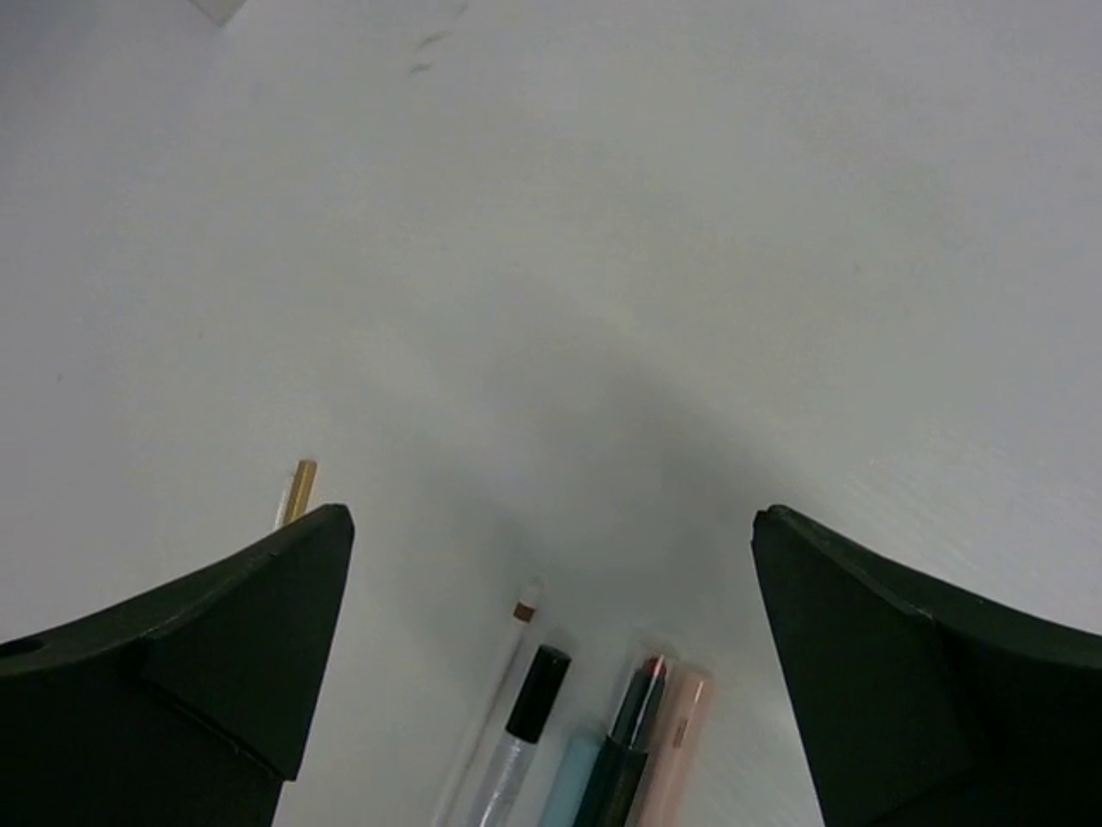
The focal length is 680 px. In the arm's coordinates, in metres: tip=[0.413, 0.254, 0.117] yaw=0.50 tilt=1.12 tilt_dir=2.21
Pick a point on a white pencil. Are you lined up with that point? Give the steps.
White pencil: pixel (529, 598)
Where the gripper would land if it went straight down: (642, 552)
Gap right in the image ≈ -0.047 m
Gap up in the image ≈ -0.018 m
Image right, in the arm's axes = (cos(yaw), sin(yaw)) = (cos(0.50), sin(0.50)) = (0.878, 0.479)
Image up, in the arm's axes = (-sin(yaw), cos(yaw)) = (-0.479, 0.878)
Move = gap right × image right + gap up × image up = -0.047 × (0.878, 0.479) + (-0.018) × (-0.479, 0.878) = (-0.033, -0.038) m
Goal = tip + move = (0.413, 0.254) + (-0.033, -0.038) = (0.380, 0.216) m
Distance to move = √((-0.033)² + (-0.038)²) = 0.050 m
Lined up (within 0.02 m)? 0.050 ≥ 0.02, so no
